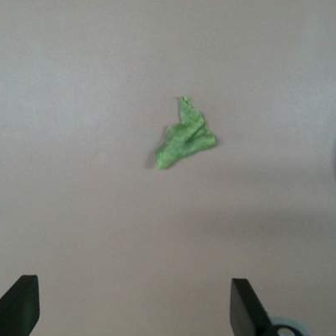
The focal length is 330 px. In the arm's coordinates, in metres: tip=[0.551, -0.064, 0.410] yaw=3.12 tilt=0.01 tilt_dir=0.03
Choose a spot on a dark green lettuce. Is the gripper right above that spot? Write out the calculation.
Dark green lettuce: at (184, 136)
Spot straight below the gripper: (153, 185)
Offset right in the picture ≈ 0.054 m
Offset up in the picture ≈ 0.084 m
Picture right, in the arm's axes = (cos(yaw), sin(yaw)) = (cos(3.12), sin(3.12)) = (-1.000, 0.022)
Picture up, in the arm's axes = (-sin(yaw), cos(yaw)) = (-0.022, -1.000)
Move = offset right × picture right + offset up × picture up = 0.054 × (-1.000, 0.022) + 0.084 × (-0.022, -1.000) = (-0.056, -0.083) m
New position = tip + move = (0.551, -0.064) + (-0.056, -0.083) = (0.495, -0.147) m
Distance to move = √((-0.056)² + (-0.083)²) = 0.100 m
Lined up (within 0.02 m)? 0.100 ≥ 0.02, so no
